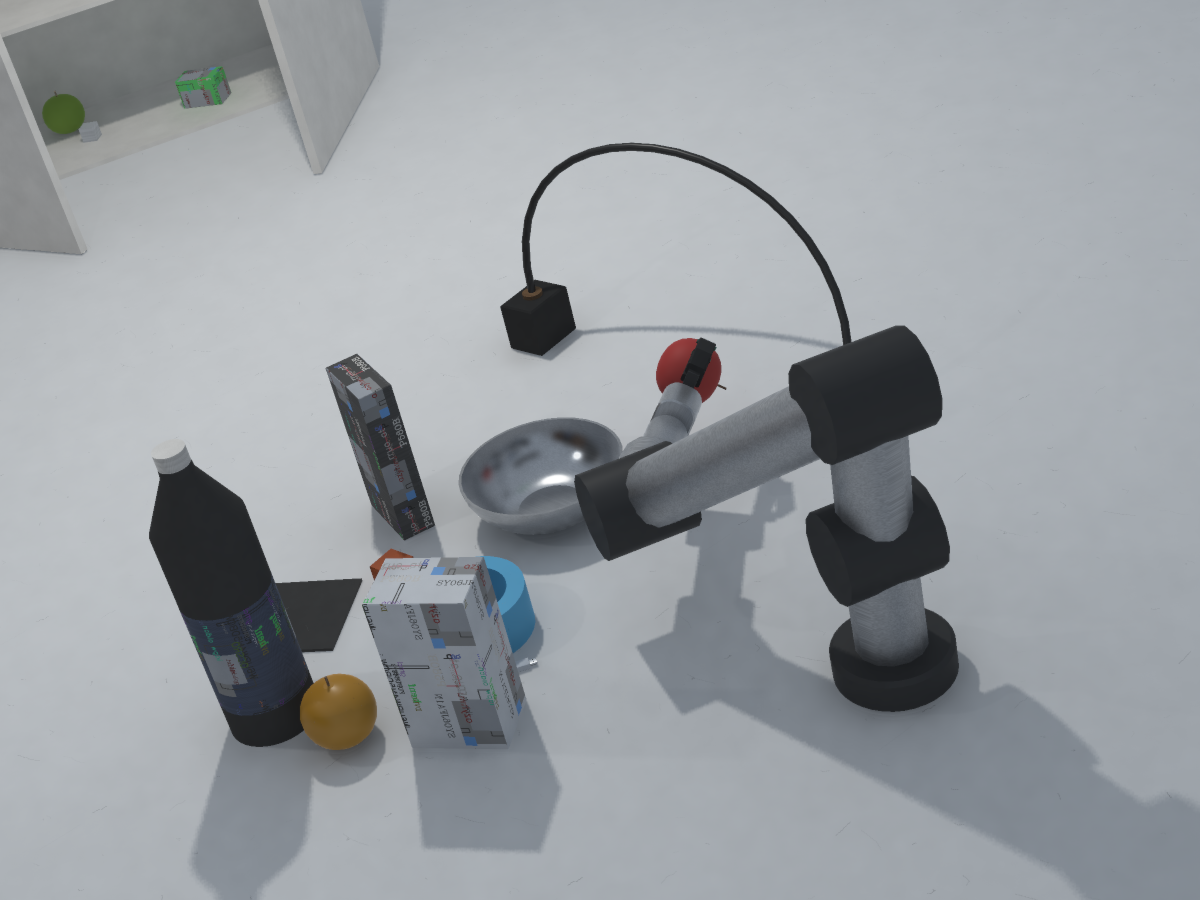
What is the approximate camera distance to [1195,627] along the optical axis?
156.3 centimetres

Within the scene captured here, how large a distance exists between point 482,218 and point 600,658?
3.268ft

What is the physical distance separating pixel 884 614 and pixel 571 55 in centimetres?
167.2

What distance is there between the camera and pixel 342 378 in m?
1.854

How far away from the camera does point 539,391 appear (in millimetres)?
2108

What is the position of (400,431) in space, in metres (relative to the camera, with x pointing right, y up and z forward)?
(-0.205, 0.019, 1.852)

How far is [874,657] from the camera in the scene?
154.9 centimetres

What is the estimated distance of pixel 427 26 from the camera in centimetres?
321.8

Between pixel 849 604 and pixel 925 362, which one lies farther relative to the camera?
pixel 849 604

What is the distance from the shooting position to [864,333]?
2069mm

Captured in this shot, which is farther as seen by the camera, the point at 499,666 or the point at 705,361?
the point at 705,361

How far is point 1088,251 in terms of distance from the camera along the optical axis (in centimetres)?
211.9

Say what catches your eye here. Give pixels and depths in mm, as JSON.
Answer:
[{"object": "bottle", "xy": [228, 600], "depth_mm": 1588}]

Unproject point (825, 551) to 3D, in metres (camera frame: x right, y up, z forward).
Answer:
(0.188, -0.085, 1.503)

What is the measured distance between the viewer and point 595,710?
5.349 feet

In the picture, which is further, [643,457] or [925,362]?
[643,457]

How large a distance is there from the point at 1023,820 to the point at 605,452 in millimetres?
660

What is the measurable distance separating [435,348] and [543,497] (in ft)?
1.299
